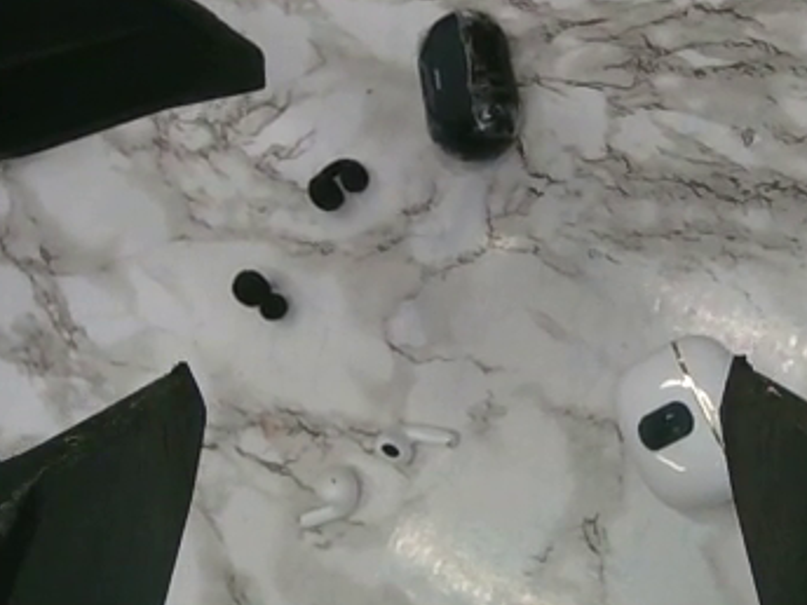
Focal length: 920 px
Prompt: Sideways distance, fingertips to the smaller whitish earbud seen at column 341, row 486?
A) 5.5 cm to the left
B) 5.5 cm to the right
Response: A

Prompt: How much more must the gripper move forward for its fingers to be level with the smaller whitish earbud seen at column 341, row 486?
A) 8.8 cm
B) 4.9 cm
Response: A

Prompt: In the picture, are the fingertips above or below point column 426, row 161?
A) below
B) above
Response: A

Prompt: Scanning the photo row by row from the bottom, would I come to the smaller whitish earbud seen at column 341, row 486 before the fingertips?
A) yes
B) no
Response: A

